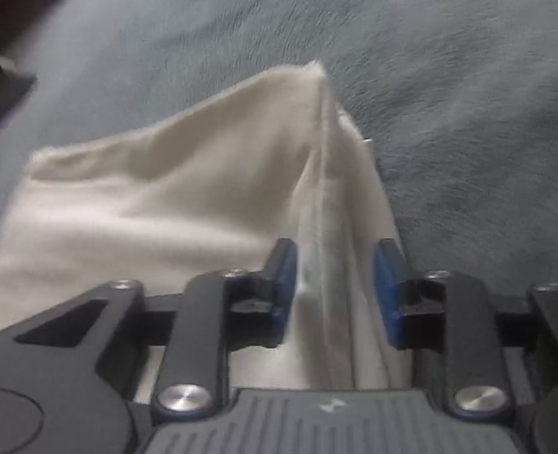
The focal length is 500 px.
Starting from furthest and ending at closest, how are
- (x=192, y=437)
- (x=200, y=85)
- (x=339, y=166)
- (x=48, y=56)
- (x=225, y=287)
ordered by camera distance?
(x=48, y=56) > (x=200, y=85) > (x=339, y=166) > (x=225, y=287) > (x=192, y=437)

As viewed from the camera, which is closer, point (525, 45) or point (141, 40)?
point (525, 45)

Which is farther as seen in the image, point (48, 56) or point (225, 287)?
point (48, 56)

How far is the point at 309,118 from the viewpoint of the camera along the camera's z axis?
0.18 metres

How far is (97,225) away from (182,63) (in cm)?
19.6

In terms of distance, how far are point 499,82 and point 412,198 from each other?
2.79 inches

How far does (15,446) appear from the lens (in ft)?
0.17

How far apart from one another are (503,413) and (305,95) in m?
0.15

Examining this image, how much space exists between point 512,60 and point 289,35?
162 mm

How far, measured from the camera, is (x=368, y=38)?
0.28 meters

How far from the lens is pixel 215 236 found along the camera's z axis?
0.638 feet

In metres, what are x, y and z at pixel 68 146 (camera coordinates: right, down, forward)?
(-0.179, -0.062, 0.397)

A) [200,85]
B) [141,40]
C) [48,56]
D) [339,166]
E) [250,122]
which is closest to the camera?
[339,166]

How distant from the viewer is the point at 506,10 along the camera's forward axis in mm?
232

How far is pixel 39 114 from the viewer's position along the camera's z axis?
482mm

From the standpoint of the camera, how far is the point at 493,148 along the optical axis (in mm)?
195

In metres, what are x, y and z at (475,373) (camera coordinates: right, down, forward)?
(0.026, 0.021, 0.063)

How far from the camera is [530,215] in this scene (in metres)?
0.17

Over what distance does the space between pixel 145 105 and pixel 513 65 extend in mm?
265

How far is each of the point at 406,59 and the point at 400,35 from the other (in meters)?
0.02

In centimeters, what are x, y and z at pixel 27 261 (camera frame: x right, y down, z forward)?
(-12.9, 2.2, 23.6)

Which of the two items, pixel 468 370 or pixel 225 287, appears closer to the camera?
pixel 468 370

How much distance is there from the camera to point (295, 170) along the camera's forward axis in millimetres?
179
